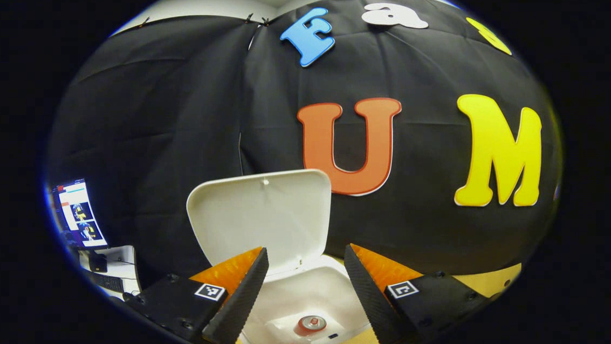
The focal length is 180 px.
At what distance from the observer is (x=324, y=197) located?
0.239 meters

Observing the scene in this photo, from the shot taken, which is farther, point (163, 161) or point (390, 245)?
point (163, 161)

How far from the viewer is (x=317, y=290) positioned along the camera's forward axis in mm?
266

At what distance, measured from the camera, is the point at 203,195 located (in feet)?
0.514

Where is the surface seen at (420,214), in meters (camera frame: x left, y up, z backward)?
(-0.292, -0.121, -0.354)

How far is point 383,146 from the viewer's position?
405 mm

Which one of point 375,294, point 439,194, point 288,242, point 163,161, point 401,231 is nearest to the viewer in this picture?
point 375,294

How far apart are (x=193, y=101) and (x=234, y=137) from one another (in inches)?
9.93

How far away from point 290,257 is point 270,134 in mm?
450

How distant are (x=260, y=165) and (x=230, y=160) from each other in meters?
0.131

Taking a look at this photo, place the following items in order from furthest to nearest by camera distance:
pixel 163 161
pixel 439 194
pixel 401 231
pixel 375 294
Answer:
pixel 163 161
pixel 401 231
pixel 439 194
pixel 375 294

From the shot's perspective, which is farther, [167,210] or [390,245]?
[167,210]

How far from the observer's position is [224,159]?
0.604m

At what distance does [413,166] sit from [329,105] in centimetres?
30.6

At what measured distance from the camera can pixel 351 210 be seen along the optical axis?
0.477 m

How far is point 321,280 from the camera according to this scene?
0.265 m

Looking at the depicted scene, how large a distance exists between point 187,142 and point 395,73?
28.77 inches

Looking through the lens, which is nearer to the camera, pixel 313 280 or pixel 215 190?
pixel 215 190

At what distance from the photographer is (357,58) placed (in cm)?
40.6

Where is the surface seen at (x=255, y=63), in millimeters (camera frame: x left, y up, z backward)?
(213, 513, -567)

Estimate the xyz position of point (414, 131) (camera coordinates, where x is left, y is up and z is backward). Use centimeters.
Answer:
(-26.5, 11.4, -34.8)

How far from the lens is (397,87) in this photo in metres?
0.357

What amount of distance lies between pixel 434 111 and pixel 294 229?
424mm
